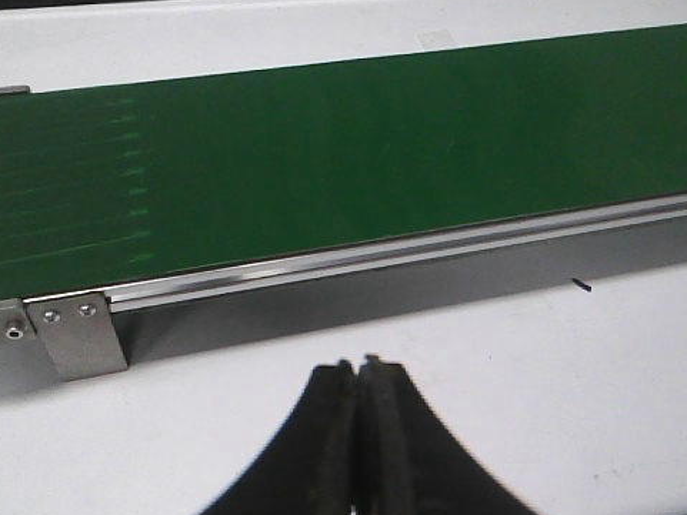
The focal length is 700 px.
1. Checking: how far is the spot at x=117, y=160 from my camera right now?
0.383 m.
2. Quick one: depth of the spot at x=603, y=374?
0.395 m.
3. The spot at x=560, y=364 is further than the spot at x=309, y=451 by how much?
0.309 m.
